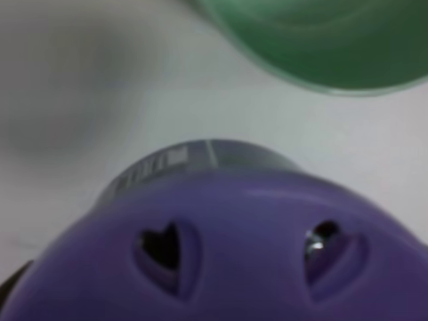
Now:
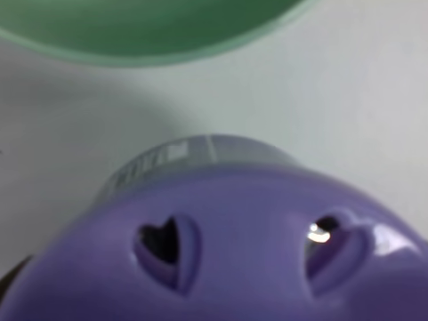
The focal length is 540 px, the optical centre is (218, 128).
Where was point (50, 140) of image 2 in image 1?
[176, 111]
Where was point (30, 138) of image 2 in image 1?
[164, 105]
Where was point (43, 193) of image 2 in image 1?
[158, 147]
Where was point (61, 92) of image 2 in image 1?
[197, 80]
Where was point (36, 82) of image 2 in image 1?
[183, 67]
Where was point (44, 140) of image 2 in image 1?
[173, 110]
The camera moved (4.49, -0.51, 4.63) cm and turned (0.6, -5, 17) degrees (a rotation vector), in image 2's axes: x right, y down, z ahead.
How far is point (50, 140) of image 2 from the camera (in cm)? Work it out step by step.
Same point in image 1: (176, 111)
Lens distortion: small
With the camera's turn undone = (176, 111) rotated by (-0.6, 5, -17) degrees = (220, 123)
Disparity in x = 220 - 50 = 170 px
Pixels from centre = 220 - 218 = 2 px
Depth = (focal length · move right - pixels from centre · move ahead) / disparity = (540 · 4.49 - 2 · 4.63) / 170 = (2424.6 - 9.26) / 170 = 2415.34 / 170 = 14.2 cm
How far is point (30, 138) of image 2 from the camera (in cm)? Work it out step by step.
Same point in image 1: (164, 105)
Lens distortion: small
With the camera's turn undone = (164, 105) rotated by (-0.6, 5, -17) degrees = (207, 120)
Disparity in x = 207 - 30 = 177 px
Pixels from centre = 207 - 218 = -11 px
Depth = (focal length · move right - pixels from centre · move ahead) / disparity = (540 · 4.49 - (-11) · 4.63) / 177 = (2424.6 - (-50.93)) / 177 = 2475.53 / 177 = 14.0 cm
